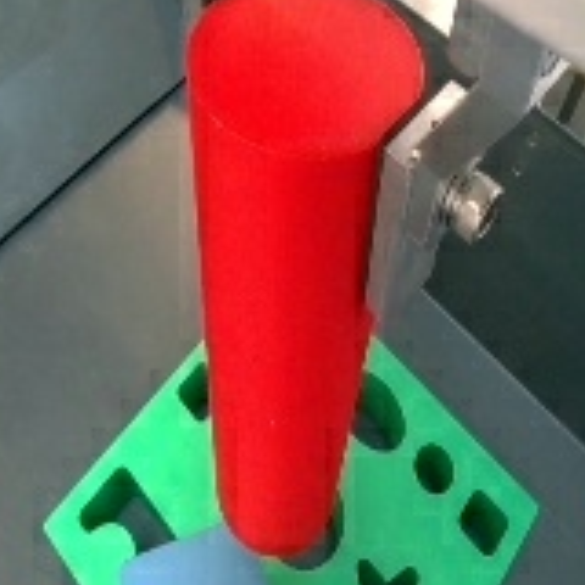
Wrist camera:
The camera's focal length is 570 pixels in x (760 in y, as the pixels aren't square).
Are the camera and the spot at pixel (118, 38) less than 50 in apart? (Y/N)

Y.

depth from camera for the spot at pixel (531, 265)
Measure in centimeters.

I'd say 42.2 cm.

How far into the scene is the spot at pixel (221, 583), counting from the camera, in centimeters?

I'd estimate 25.2 cm.

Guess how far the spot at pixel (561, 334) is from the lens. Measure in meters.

That's 0.424 m.

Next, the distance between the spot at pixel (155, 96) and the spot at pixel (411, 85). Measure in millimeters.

Straight line: 493 mm.

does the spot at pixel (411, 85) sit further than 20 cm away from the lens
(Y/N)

N.

